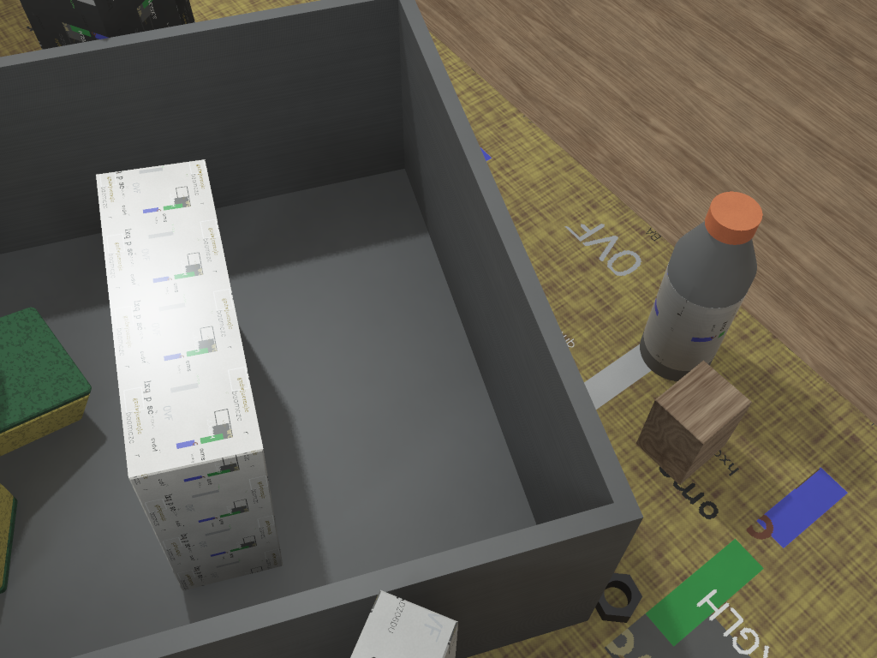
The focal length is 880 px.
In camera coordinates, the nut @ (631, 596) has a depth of 21 in.
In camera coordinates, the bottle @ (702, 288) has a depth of 21 in.
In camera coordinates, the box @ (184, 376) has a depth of 17 in.
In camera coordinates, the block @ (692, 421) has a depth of 21 in.
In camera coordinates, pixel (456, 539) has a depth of 22 in.
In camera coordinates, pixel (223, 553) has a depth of 20 in.
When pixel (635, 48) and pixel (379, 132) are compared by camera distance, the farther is pixel (635, 48).
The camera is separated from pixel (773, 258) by 68 in.
